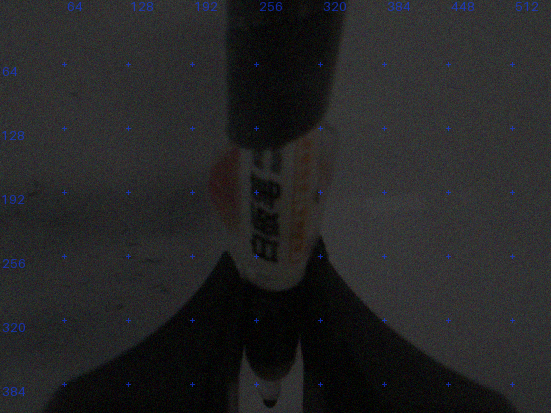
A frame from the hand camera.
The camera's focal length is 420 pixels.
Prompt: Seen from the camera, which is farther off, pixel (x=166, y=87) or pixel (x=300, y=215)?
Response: pixel (x=166, y=87)

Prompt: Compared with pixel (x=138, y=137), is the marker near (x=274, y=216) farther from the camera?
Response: no

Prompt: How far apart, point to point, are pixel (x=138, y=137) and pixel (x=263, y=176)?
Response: 0.08 m

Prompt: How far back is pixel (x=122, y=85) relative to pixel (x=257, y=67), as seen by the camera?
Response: 0.06 m

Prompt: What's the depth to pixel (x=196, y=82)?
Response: 0.14 m

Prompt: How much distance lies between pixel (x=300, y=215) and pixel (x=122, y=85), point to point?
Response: 0.08 m

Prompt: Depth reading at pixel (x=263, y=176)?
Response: 0.09 m

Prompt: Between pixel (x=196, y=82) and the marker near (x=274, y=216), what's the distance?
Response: 0.07 m

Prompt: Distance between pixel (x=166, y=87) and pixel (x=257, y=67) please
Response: 0.07 m

